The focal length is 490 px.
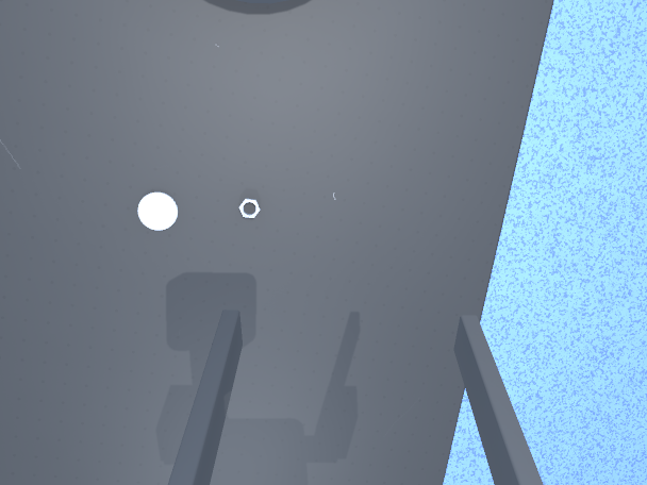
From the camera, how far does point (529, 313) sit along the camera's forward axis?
1.267 m

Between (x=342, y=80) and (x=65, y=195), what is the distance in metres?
0.155

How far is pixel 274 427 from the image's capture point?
290 mm

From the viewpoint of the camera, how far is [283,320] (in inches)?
10.97

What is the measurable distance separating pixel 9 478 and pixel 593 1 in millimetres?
1371

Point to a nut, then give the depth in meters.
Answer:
(249, 215), 0.260 meters

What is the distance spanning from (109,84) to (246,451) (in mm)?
216

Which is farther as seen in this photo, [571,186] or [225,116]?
[571,186]

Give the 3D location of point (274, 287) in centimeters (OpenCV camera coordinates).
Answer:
(-2.8, 2.5, 27.4)

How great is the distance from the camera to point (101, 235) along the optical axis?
258mm

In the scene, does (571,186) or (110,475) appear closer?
(110,475)

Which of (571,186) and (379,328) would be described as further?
(571,186)

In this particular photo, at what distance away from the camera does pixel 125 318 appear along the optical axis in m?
0.267

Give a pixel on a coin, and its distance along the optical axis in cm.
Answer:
[158, 211], 25.7 cm

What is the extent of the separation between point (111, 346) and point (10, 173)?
102mm

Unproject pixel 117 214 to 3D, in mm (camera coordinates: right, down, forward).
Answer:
(-107, -15, 257)

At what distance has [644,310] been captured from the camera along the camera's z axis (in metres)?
1.308

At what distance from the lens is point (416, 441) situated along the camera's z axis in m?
0.303

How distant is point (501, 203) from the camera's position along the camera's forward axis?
282 mm
